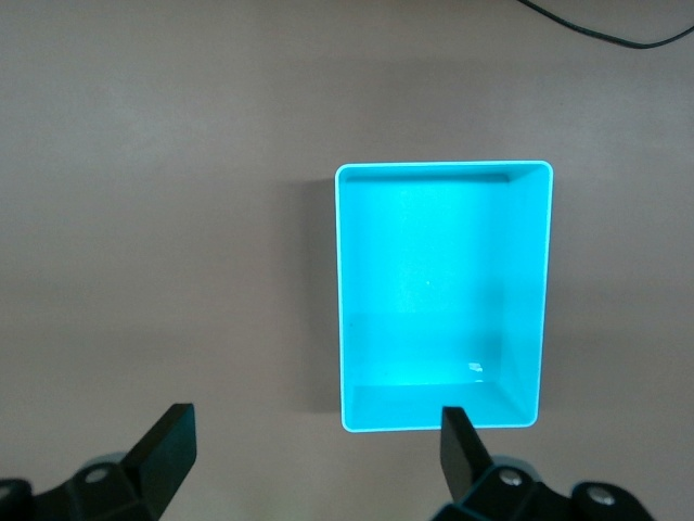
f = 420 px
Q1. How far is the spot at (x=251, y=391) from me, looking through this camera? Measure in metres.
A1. 0.587 metres

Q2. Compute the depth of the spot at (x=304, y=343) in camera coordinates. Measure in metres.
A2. 0.575 metres

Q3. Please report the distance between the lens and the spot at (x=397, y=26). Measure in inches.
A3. 20.1 inches

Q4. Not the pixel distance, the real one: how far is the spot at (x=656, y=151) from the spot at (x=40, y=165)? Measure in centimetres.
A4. 79.3 centimetres

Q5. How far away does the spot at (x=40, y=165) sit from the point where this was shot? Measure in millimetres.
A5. 534 millimetres

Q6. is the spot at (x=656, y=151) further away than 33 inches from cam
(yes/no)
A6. no

